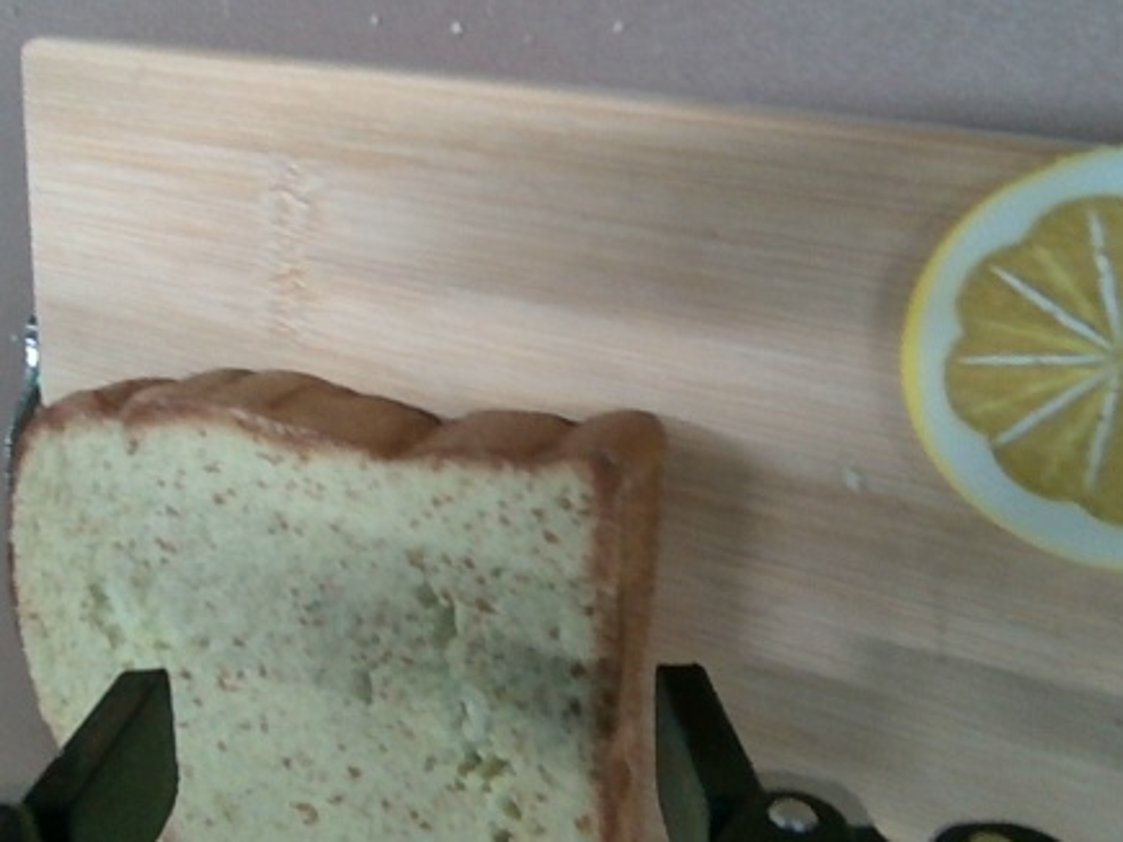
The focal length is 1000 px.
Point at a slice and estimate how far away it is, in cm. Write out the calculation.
Pixel: (1103, 360)
Opposite edges: (1101, 151), (1101, 561)
Size in pixels = 561 - 151 = 410 px
True size ~ 5.8 cm
Distance from the camera = focal length * true size / size in pixels = 1000 * 5.8 / 410 = 14.1 cm
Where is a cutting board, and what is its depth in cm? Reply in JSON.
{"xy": [437, 244], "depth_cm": 18.0}
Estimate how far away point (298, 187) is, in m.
0.189
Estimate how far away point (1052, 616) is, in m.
0.149
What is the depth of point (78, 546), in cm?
21.1
